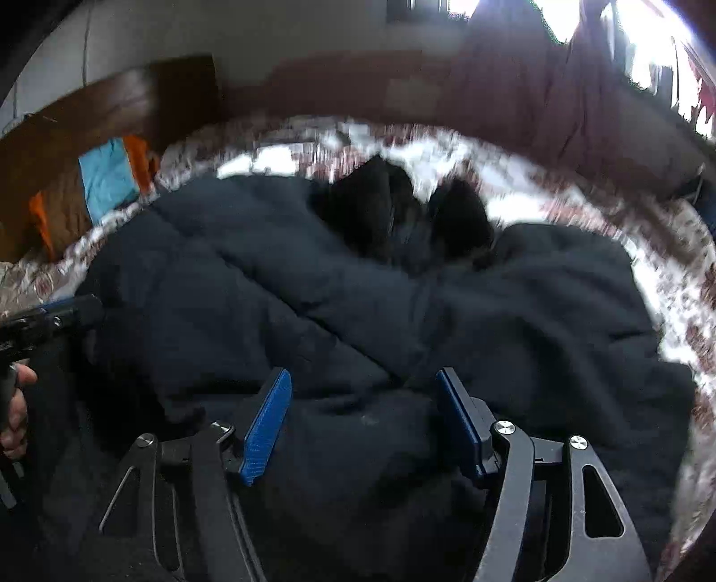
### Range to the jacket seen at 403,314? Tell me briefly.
Maybe 14.6 cm.

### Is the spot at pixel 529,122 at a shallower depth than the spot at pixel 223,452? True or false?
false

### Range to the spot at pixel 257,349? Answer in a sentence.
The camera is 12.4 cm from the spot at pixel 257,349.

